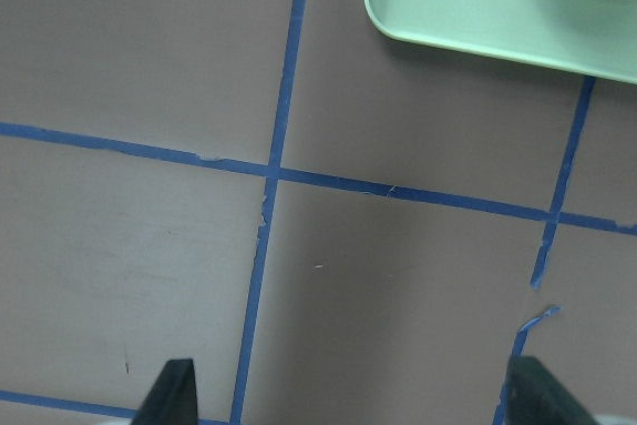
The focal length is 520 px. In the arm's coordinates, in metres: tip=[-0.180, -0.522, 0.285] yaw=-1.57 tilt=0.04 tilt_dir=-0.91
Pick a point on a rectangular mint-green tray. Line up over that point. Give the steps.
Rectangular mint-green tray: pixel (553, 24)
Where the gripper would land: (323, 232)
Gap right in the image ≈ 0.179 m
Gap up in the image ≈ 0.160 m
Image right, in the arm's axes = (cos(yaw), sin(yaw)) = (cos(-1.57), sin(-1.57)) = (0.001, -1.000)
Image up, in the arm's axes = (-sin(yaw), cos(yaw)) = (1.000, 0.001)
Move = gap right × image right + gap up × image up = 0.179 × (0.001, -1.000) + 0.160 × (1.000, 0.001) = (0.160, -0.179) m
Target = tip + move = (-0.180, -0.522) + (0.160, -0.179) = (-0.020, -0.701) m
Length of the move = √(0.160² + (-0.179)²) = 0.240 m
Already lined up (within 0.02 m)? 0.240 ≥ 0.02, so no
